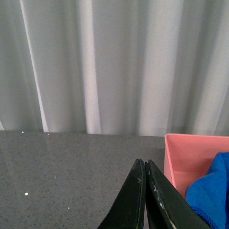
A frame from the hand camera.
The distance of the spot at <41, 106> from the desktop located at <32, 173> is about 0.20m.
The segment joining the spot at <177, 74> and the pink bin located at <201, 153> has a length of 0.22m.
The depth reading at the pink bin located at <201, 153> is 0.47m.
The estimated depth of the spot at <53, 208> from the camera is 0.42m.
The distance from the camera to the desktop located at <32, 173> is 0.50m.
